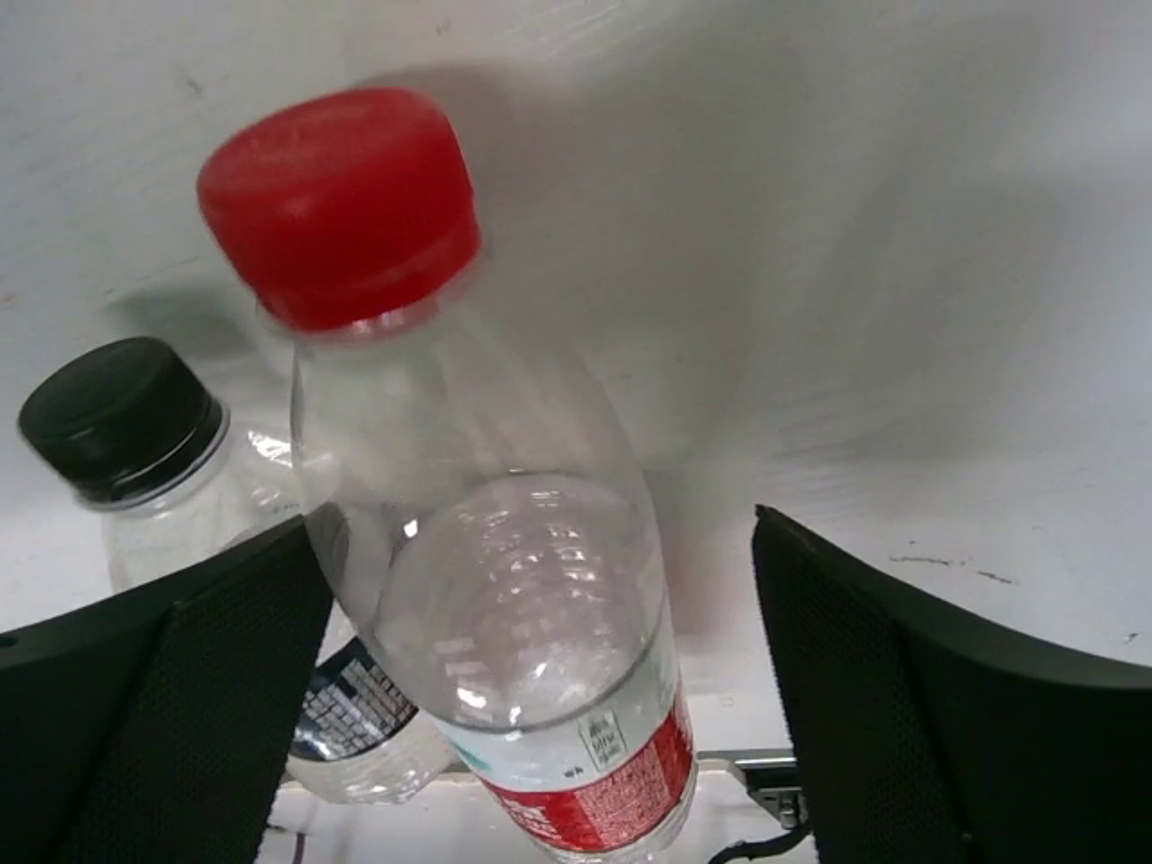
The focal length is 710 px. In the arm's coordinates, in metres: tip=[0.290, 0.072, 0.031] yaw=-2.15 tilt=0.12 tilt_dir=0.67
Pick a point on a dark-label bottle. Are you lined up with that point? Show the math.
Dark-label bottle: at (164, 476)
Spot straight below the gripper: (546, 521)
Error right in the picture ≈ -0.069 m
Error up in the picture ≈ 0.020 m
Picture right, in the arm's axes = (cos(yaw), sin(yaw)) = (cos(-2.15), sin(-2.15)) = (-0.547, -0.837)
Picture up, in the arm's axes = (-sin(yaw), cos(yaw)) = (0.837, -0.547)
Move = error right × picture right + error up × picture up = -0.069 × (-0.547, -0.837) + 0.020 × (0.837, -0.547) = (0.054, 0.047) m
Goal = tip + move = (0.290, 0.072) + (0.054, 0.047) = (0.344, 0.119) m
Length of the move = √(0.054² + 0.047²) = 0.072 m
Lined up (within 0.02 m)? 0.072 ≥ 0.02, so no
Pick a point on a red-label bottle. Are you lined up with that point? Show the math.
Red-label bottle: at (524, 596)
Spot straight below the gripper: (546, 521)
Error right in the picture ≈ -0.001 m
Error up in the picture ≈ 0.010 m (measured in the arm's xy plane; from this camera angle, the point appears below the landing spot)
Picture right, in the arm's axes = (cos(yaw), sin(yaw)) = (cos(-2.15), sin(-2.15)) = (-0.547, -0.837)
Picture up, in the arm's axes = (-sin(yaw), cos(yaw)) = (0.837, -0.547)
Move = error right × picture right + error up × picture up = -0.001 × (-0.547, -0.837) + 0.010 × (0.837, -0.547) = (0.009, -0.005) m
Goal = tip + move = (0.290, 0.072) + (0.009, -0.005) = (0.299, 0.067) m
Length of the move = √(0.009² + (-0.005)²) = 0.010 m
Lined up (within 0.02 m)? 0.010 < 0.02, so yes
